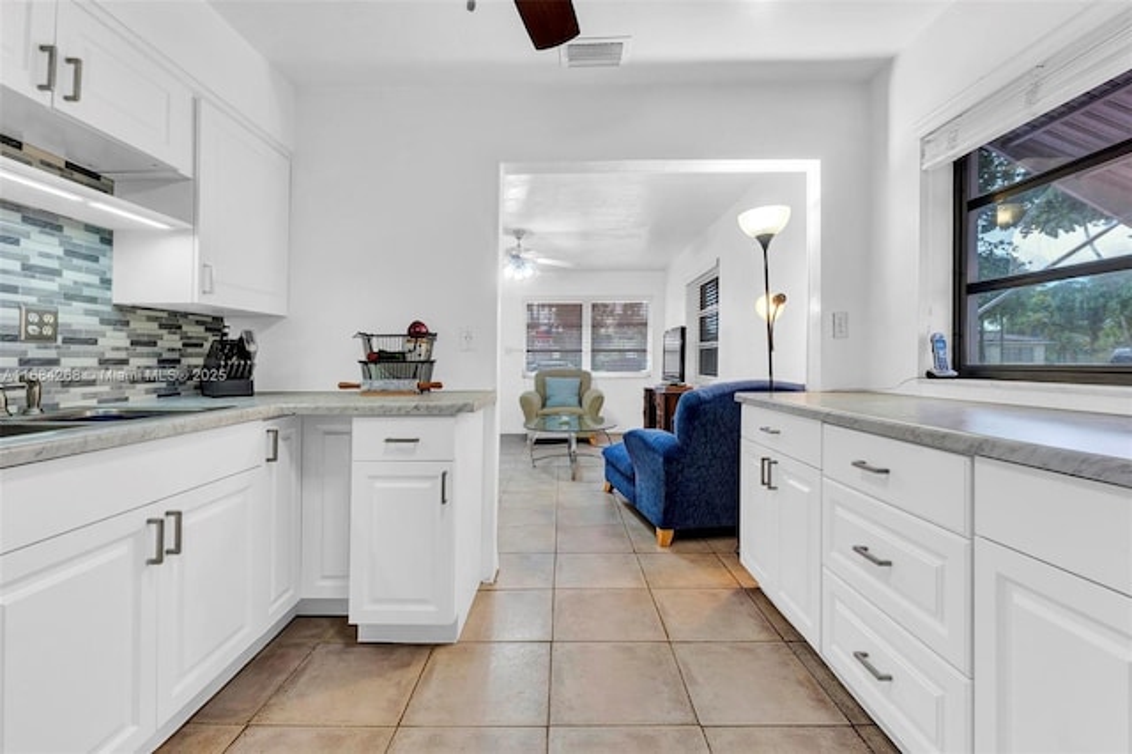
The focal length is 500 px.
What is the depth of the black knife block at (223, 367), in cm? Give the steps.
Edges: (223, 336), (222, 397)
Actual size ≈ 25.6 cm
Size in the image = √((223 − 222)² + (397 − 336)²) = 61 px
Distance = focal length × actual size ÷ size in the image = 500 × 25.6 ÷ 61 = 209.8 cm
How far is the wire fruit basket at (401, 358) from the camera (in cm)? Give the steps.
Edges: (358, 362), (435, 362)
Actual size ≈ 33.3 cm
Size in the image = 435 − 358 = 77 px
Distance = focal length × actual size ÷ size in the image = 500 × 33.3 ÷ 77 = 216.2 cm
